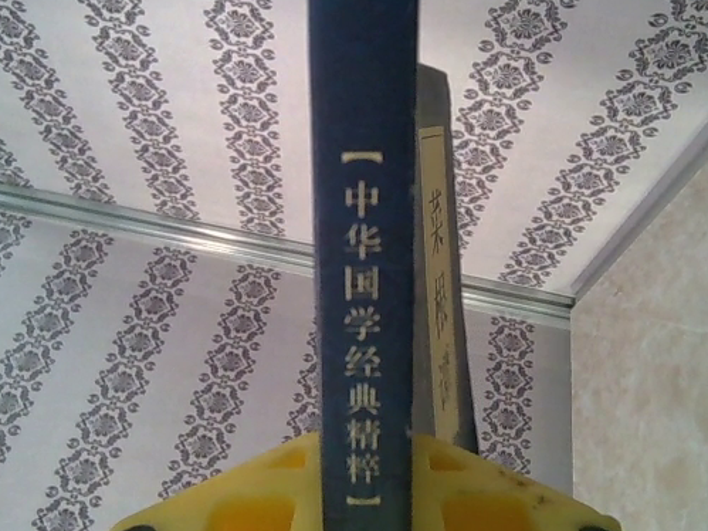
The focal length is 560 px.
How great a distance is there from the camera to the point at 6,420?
2.423ft

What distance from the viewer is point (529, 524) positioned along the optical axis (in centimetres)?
7.0

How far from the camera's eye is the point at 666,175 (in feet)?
1.956

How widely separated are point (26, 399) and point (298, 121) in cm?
52.0

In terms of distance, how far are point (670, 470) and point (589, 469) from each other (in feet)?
0.559

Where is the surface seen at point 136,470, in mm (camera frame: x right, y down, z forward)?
(-278, 263, 724)

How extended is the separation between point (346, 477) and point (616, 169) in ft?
2.097

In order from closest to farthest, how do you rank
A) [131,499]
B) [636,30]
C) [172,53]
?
1. [636,30]
2. [172,53]
3. [131,499]

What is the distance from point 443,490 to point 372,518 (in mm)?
12

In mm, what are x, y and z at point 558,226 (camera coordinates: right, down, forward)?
(266, -51, 719)

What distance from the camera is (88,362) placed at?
785 millimetres

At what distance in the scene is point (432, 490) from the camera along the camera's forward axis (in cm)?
7.2

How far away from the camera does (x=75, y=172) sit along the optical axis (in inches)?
32.41

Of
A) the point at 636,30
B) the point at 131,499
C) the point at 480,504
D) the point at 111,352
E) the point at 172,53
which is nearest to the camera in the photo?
the point at 480,504

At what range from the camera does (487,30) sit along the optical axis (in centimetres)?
50.2

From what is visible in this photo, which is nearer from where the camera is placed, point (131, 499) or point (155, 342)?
point (131, 499)

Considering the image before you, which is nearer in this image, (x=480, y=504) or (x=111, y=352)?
(x=480, y=504)

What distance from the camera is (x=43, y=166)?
82.8 cm

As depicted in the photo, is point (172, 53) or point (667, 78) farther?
point (172, 53)

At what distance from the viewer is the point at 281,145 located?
692 millimetres

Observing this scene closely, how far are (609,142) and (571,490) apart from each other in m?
0.462

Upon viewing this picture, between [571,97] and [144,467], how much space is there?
0.672 m

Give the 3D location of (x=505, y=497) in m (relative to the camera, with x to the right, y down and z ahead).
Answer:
(0.019, 0.030, 0.071)
